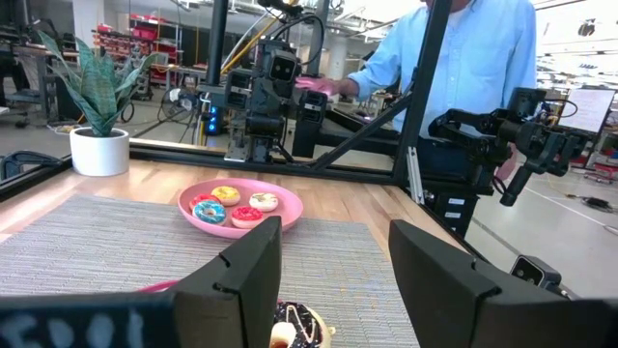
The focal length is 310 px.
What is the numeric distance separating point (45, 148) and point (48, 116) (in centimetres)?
96.2

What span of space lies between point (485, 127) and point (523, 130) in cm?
13.7

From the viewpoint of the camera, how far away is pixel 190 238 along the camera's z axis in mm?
451

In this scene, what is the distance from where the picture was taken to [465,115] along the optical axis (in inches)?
31.21

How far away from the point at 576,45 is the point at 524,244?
2857 millimetres

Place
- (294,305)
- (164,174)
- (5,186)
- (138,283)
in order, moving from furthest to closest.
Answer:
(164,174)
(5,186)
(138,283)
(294,305)

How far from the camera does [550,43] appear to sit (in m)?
3.75

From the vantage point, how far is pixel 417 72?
723 mm

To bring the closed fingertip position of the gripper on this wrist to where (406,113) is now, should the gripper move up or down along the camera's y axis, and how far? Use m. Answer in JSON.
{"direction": "up", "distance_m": 0.177}

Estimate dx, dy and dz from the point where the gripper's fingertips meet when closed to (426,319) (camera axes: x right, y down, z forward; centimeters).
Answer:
(1.9, 1.7, -3.1)

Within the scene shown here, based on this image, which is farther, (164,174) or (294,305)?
(164,174)

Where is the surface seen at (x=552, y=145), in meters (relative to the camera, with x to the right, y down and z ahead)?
(0.453, -0.060, 0.581)

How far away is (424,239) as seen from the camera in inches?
3.37

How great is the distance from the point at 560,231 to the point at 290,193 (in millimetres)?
2827

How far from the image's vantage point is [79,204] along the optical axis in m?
0.49

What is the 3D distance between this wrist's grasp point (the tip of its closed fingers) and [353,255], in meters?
0.39

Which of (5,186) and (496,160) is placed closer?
(5,186)

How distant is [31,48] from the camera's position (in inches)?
125.25

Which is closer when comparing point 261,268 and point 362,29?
point 261,268

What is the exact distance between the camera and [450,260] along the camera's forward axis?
7.2 centimetres

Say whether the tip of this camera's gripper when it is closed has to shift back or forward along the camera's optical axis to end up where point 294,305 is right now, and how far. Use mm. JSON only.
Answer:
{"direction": "forward", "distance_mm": 152}

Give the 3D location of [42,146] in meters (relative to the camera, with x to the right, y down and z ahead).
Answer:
(-2.378, -0.275, 2.725)

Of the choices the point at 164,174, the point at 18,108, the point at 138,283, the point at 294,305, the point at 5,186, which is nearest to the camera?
the point at 294,305

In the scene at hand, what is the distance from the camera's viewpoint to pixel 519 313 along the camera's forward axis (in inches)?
1.85

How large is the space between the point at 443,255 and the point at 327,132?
0.81 meters

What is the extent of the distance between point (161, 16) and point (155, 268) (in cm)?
424.6

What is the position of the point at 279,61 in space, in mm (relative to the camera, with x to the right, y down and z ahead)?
(-58, -209, 562)
